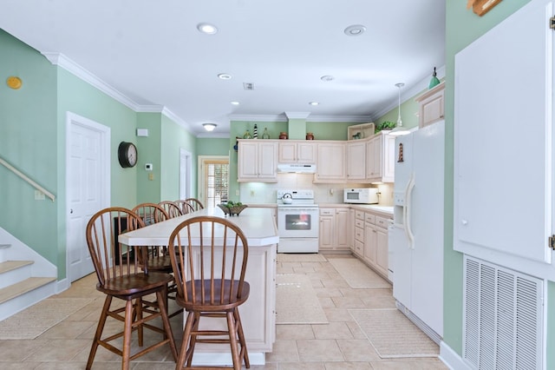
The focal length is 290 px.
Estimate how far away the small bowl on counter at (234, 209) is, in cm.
313.9
